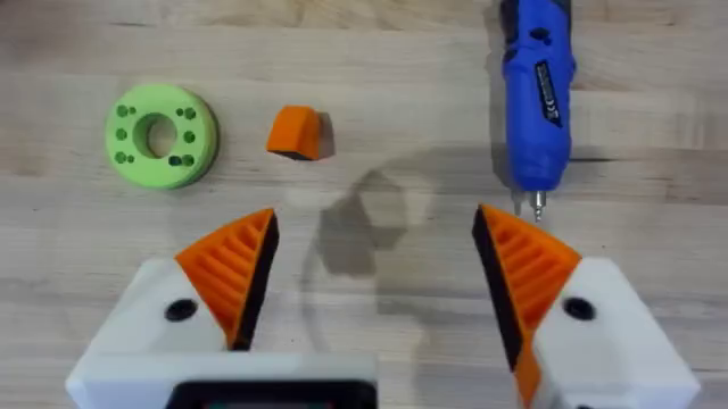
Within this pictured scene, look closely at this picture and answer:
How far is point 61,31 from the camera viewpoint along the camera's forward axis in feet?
1.195

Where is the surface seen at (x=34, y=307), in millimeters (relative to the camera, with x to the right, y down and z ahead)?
(-299, 98, 371)

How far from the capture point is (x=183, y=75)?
361 millimetres

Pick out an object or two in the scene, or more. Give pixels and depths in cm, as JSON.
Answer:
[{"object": "blue screwdriver", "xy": [535, 78], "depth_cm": 31.0}]

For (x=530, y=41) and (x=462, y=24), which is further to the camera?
(x=462, y=24)

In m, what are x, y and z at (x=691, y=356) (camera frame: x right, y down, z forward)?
(0.270, 0.133, 0.349)

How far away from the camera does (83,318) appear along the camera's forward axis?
1.214ft

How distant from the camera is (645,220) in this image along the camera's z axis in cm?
34.8

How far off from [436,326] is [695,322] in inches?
8.52

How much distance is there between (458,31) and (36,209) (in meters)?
0.401

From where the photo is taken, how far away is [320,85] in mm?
357

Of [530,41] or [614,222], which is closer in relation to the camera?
[530,41]

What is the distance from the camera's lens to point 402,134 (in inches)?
13.97

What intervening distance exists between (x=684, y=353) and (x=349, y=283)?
11.32 inches

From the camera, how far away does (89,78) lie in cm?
36.4

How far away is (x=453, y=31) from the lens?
0.351 meters

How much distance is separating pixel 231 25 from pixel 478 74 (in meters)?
0.215
